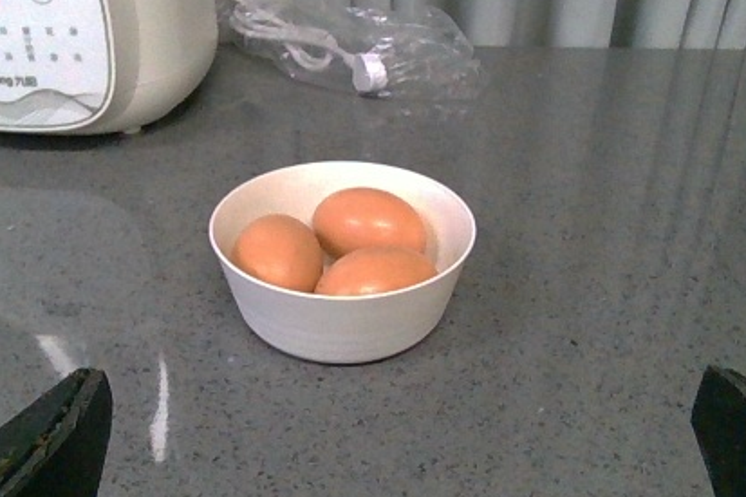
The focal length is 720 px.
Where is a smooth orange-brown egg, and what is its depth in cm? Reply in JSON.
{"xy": [374, 268], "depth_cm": 29.1}
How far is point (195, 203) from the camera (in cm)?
42.9
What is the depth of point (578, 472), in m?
0.26
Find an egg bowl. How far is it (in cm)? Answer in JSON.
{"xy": [318, 328], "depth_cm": 28.3}
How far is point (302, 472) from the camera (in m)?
0.26
